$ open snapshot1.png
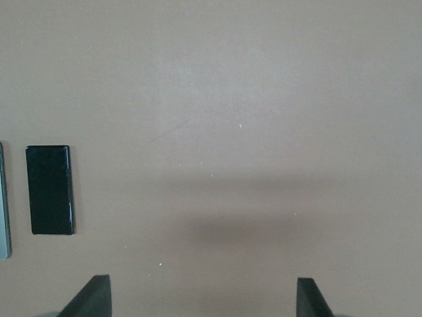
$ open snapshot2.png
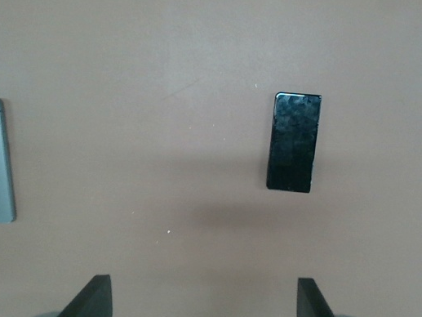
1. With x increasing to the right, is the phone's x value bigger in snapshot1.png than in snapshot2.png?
no
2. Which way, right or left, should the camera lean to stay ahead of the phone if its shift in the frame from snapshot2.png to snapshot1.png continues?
left
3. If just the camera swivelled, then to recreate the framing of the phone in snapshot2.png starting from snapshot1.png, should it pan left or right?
left
